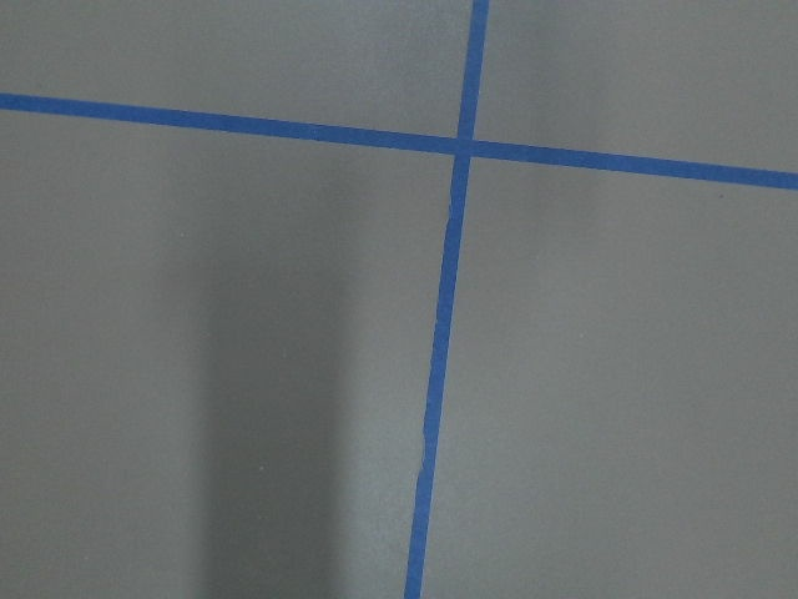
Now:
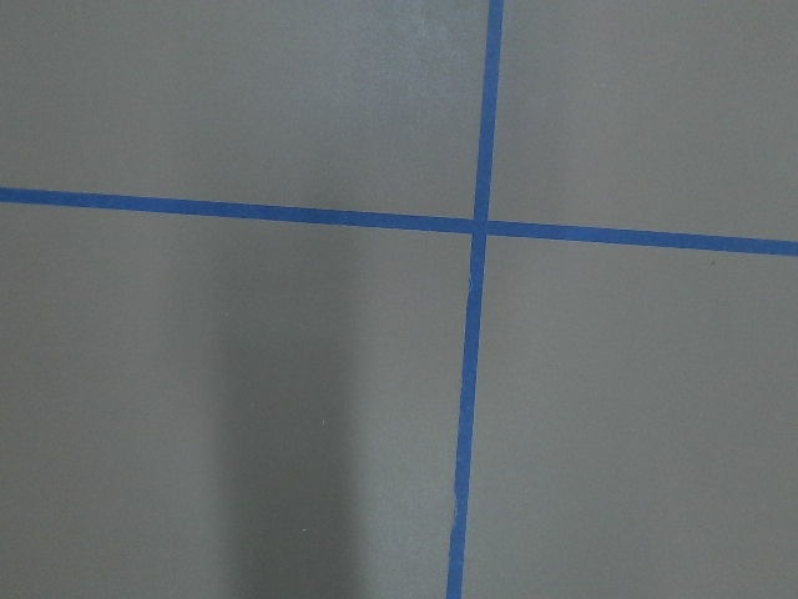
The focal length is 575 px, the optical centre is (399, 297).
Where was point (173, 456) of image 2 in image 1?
[125, 384]
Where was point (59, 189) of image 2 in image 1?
[4, 90]
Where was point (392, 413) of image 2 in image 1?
[359, 348]
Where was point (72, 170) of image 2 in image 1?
[18, 69]
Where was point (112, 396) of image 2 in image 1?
[61, 318]
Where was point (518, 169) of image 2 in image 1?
[509, 82]
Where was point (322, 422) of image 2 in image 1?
[284, 355]
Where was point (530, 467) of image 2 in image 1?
[506, 411]
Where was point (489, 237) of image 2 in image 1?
[473, 159]
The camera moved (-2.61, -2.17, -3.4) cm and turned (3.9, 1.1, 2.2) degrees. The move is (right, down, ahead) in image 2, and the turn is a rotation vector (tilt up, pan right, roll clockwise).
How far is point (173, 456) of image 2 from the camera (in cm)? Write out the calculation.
Same point in image 1: (125, 384)
Lens distortion: small
With the camera's turn undone = (125, 384) rotated by (-3.9, -1.1, -2.2) degrees = (112, 437)
Parallax in x = 112 - 173 = -61 px
Pixels from centre = 112 - 399 = -287 px
Depth = (focal length · move right - pixels from centre · move ahead) / parallax = (575 · (-2.61) - (-287) · (-3.4)) / (-61) = (-1500.75 - 975.8) / (-61) = -2476.55 / (-61) = 40.6 cm
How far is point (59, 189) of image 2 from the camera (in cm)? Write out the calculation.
Same point in image 1: (4, 90)
Lens distortion: small
With the camera's turn undone = (4, 90) rotated by (-3.9, -1.1, -2.2) degrees = (-11, 146)
Parallax in x = -11 - 59 = -70 px
Pixels from centre = -11 - 399 = -410 px
Depth = (focal length · move right - pixels from centre · move ahead) / parallax = (575 · (-2.61) - (-410) · (-3.4)) / (-70) = (-1500.75 - 1394) / (-70) = -2894.75 / (-70) = 41.4 cm
